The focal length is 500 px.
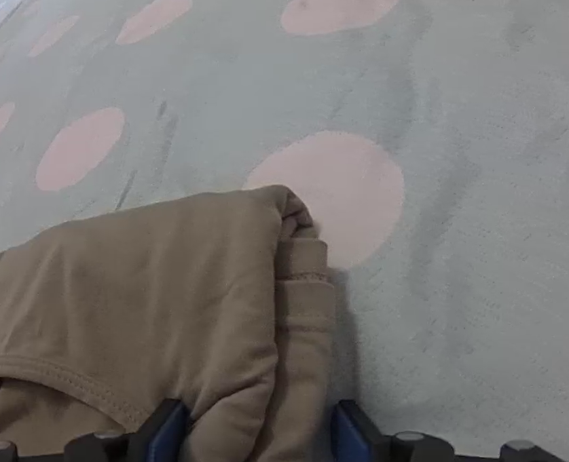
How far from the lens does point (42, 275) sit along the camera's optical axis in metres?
0.165

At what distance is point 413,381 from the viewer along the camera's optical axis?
0.471 ft

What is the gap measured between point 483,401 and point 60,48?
493 mm

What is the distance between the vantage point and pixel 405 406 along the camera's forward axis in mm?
140

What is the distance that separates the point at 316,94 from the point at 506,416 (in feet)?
0.554

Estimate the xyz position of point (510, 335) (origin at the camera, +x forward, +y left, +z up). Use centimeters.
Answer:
(13.9, -6.8, -2.9)

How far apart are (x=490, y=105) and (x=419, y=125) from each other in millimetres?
31

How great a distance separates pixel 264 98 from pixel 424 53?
8.3 centimetres

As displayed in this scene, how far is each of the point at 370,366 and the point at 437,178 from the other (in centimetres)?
7.5

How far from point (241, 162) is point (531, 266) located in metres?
0.135

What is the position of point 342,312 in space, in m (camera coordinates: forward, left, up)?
(0.167, -0.019, -0.027)

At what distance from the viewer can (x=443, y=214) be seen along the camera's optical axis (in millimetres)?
173

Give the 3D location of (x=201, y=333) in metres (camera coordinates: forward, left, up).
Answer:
(0.137, 0.023, -0.028)

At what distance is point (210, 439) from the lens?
114 mm

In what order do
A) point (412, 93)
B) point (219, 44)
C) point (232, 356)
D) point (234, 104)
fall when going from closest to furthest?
point (232, 356) → point (412, 93) → point (234, 104) → point (219, 44)

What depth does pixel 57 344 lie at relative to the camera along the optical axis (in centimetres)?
15.1

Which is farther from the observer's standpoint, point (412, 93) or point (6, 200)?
point (6, 200)

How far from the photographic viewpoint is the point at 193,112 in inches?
10.77

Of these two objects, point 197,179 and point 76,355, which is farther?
point 197,179

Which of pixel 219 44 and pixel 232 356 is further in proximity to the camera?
pixel 219 44

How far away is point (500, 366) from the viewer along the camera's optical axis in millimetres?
135

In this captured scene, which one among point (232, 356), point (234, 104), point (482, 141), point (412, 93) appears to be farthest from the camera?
point (234, 104)

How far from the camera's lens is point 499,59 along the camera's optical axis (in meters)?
0.206
